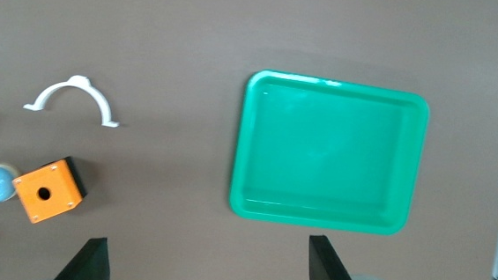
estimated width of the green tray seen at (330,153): 334 mm.
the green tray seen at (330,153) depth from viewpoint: 629 mm.
